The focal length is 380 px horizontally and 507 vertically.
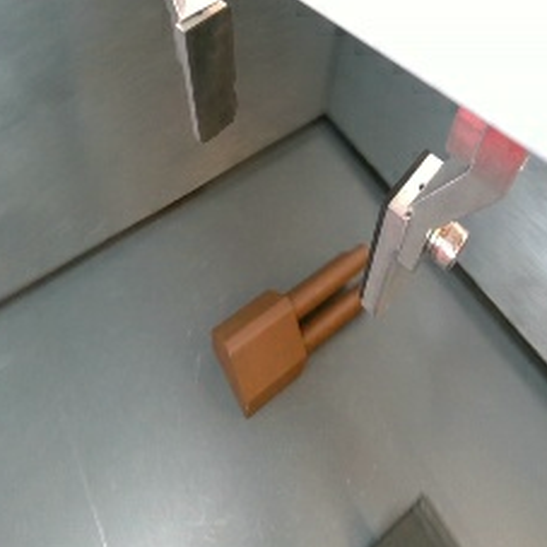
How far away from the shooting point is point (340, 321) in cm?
23.4

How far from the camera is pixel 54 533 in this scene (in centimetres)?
18.6

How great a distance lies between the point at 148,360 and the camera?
0.748 feet

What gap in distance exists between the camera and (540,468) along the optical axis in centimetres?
21.6

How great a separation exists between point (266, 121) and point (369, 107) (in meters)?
0.084

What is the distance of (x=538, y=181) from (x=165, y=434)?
25.7 centimetres

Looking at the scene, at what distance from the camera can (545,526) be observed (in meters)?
0.203

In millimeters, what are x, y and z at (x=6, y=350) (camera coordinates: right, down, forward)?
(-162, 35, 224)

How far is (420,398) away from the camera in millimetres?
229

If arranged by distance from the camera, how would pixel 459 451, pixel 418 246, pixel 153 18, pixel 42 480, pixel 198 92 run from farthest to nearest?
pixel 153 18 > pixel 459 451 > pixel 42 480 > pixel 198 92 > pixel 418 246

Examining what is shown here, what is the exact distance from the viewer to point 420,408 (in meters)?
0.227

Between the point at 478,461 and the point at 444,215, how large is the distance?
0.532 feet

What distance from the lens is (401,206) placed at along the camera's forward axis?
112mm

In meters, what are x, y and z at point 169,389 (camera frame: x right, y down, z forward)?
(-0.061, 0.051, 0.221)

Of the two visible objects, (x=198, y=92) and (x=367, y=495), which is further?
(x=367, y=495)

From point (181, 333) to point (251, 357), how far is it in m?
0.060

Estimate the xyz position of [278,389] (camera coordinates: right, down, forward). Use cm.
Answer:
(0.3, 5.0, 21.7)

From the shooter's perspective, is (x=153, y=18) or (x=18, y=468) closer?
(x=18, y=468)

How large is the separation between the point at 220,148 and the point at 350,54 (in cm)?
12.8

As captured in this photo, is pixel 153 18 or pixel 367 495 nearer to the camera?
pixel 367 495

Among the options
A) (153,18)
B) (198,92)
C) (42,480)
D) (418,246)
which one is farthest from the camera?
(153,18)

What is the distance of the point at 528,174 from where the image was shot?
242 millimetres

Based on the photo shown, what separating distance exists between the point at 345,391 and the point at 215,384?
78mm
